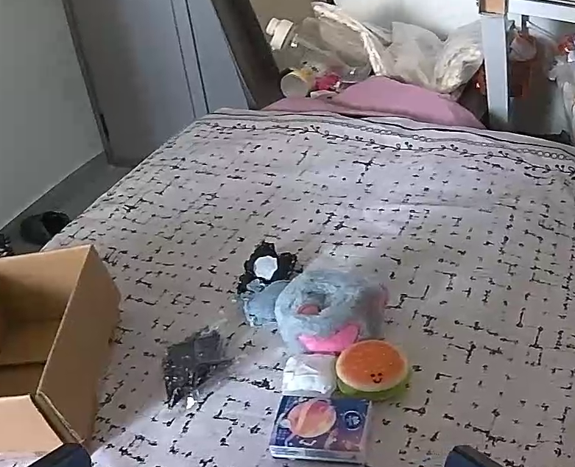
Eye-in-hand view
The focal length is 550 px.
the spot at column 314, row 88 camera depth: 1145 mm
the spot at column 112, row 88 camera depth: 1852 mm
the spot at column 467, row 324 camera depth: 496 mm
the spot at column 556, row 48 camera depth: 1060 mm
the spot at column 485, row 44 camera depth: 848 mm
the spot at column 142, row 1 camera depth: 1592 mm
